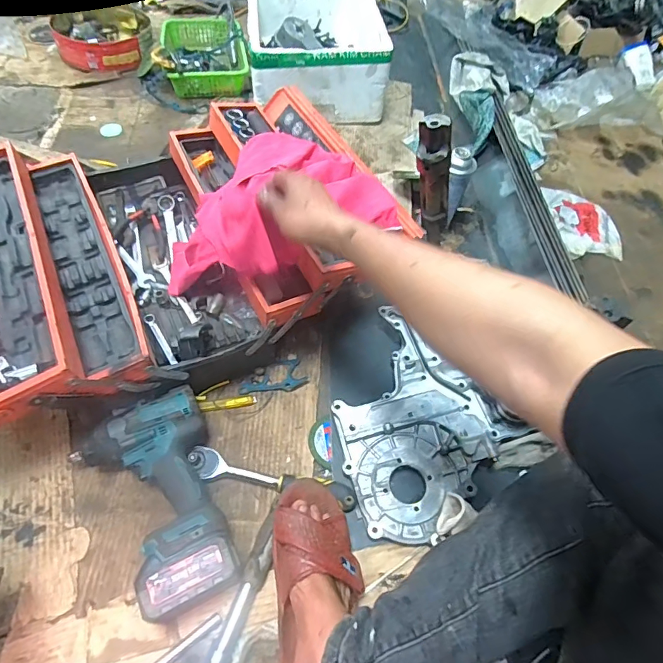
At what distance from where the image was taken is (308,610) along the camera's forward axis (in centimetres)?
47.7

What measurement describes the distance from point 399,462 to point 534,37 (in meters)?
1.406

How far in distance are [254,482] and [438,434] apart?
277mm

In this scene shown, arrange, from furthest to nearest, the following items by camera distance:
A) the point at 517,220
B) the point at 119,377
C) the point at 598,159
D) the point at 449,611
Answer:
1. the point at 598,159
2. the point at 517,220
3. the point at 119,377
4. the point at 449,611

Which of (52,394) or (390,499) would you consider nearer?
(52,394)

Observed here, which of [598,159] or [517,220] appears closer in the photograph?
[517,220]

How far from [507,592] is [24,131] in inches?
50.27

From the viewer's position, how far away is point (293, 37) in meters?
1.110

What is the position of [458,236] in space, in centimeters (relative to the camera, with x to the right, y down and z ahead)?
(26.4, -19.9, 93.4)

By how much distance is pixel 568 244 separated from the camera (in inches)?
38.24

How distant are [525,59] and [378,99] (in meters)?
0.555

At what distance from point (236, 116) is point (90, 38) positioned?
76.5 cm

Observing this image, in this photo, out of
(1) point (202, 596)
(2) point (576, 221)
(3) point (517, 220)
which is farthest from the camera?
(2) point (576, 221)

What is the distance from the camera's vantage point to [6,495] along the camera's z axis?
0.591 metres

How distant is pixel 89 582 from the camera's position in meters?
0.552

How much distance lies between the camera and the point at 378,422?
26.00 inches

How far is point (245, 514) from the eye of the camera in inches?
24.37

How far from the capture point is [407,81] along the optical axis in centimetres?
125.9

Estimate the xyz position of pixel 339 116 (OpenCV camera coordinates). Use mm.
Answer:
(18, -527, 1067)

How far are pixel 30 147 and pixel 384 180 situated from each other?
81.4cm

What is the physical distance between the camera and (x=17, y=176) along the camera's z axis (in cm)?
65.5

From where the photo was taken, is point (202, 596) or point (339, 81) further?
point (339, 81)

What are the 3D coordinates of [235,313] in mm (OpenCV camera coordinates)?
(-167, -32, 754)
